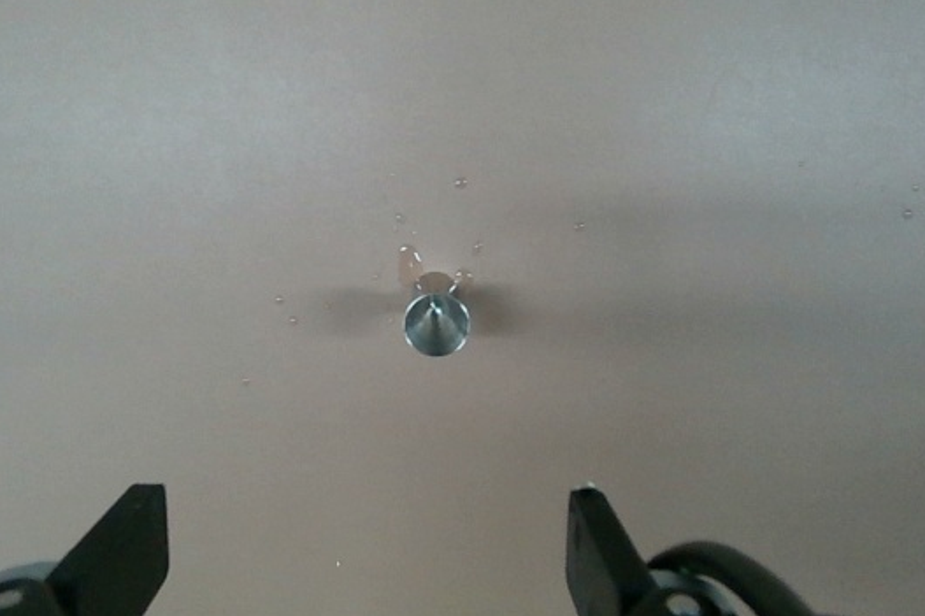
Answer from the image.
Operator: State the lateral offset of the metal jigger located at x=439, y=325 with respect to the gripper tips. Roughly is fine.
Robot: right: 31 millimeters
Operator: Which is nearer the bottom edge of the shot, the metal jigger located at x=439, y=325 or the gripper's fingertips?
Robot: the gripper's fingertips
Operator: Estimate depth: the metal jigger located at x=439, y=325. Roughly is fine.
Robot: 504 millimeters
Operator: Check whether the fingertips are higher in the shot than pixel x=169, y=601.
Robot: yes
